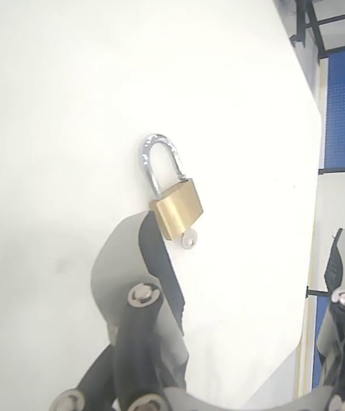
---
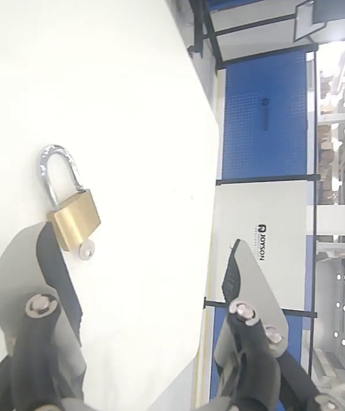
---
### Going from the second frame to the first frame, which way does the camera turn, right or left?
Left

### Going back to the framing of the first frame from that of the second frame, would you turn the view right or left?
Left

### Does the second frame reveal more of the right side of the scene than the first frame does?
Yes

